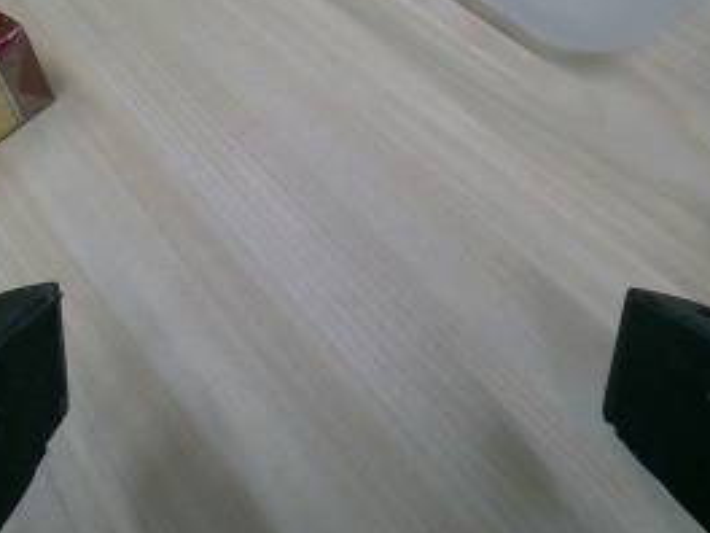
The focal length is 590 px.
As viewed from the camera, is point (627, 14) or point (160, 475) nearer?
point (160, 475)

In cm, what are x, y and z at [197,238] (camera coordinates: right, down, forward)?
(-3.7, -0.7, 13.3)

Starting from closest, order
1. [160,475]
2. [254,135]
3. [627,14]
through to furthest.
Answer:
[160,475], [254,135], [627,14]

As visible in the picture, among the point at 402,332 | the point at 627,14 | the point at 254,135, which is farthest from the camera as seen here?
the point at 627,14

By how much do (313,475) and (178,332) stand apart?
40 mm

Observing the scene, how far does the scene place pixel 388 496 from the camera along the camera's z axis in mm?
111

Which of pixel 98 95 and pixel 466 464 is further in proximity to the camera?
pixel 98 95

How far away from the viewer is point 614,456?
0.120m

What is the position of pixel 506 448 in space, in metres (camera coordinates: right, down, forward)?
(0.029, 0.035, 0.118)

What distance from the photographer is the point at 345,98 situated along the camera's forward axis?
6.23 inches

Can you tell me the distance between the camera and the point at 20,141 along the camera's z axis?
0.141 metres

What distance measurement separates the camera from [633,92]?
0.169 meters

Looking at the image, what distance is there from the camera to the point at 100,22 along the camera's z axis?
16.5 cm

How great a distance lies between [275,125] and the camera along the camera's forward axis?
151mm

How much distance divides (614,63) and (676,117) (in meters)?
0.023

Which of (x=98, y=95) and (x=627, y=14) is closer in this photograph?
(x=98, y=95)

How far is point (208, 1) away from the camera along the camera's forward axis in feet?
0.568

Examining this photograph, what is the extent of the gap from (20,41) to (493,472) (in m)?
0.140

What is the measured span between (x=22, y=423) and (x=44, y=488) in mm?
45

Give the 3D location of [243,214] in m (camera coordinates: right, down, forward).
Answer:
(-0.027, -0.013, 0.137)

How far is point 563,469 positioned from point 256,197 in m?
0.087

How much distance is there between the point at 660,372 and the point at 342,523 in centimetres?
5.9

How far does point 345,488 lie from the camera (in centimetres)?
11.0
